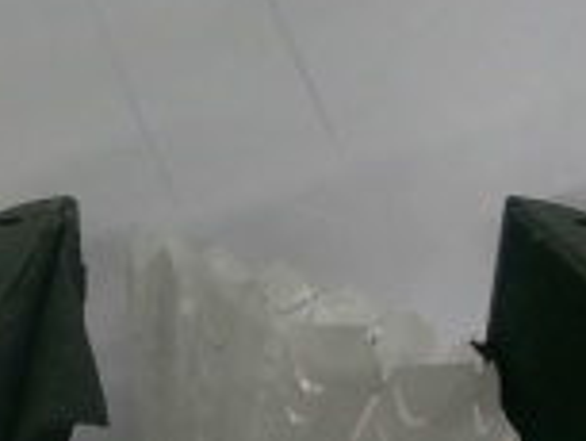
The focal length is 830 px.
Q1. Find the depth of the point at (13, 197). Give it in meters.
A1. 0.14 m or so.

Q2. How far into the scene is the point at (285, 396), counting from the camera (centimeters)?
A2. Looks like 9 cm.

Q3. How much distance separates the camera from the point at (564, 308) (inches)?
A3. 4 in, roughly.

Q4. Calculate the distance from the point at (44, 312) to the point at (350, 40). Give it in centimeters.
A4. They're about 9 cm apart.

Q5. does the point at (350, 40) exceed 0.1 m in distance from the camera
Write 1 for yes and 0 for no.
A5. 1

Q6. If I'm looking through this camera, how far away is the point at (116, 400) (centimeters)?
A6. 14 cm, roughly.

